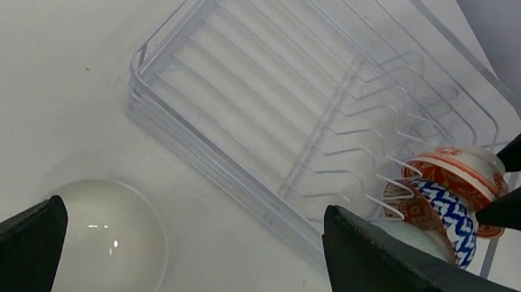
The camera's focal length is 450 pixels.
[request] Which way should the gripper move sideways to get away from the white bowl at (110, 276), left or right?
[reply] right
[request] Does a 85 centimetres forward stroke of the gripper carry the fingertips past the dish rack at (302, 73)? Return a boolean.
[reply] true
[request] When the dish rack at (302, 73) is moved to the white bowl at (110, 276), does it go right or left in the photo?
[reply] left
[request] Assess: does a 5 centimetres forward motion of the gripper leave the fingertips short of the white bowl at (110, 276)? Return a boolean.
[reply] true
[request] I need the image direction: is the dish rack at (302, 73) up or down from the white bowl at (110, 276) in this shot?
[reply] up
